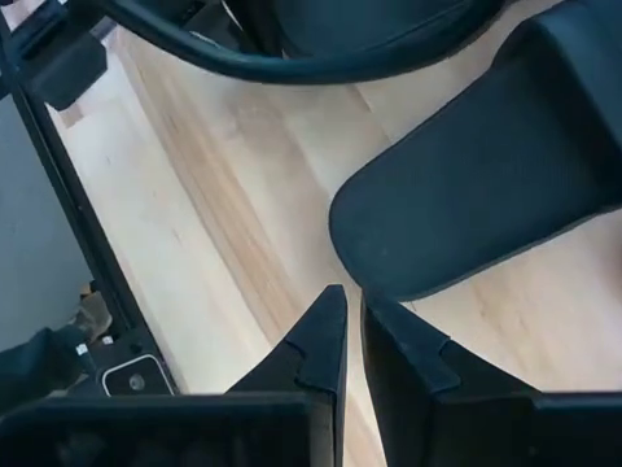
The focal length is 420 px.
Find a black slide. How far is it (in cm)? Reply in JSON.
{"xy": [599, 109], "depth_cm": 16.4}
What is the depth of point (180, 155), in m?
0.27
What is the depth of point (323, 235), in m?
0.25
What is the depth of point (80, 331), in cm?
118.7
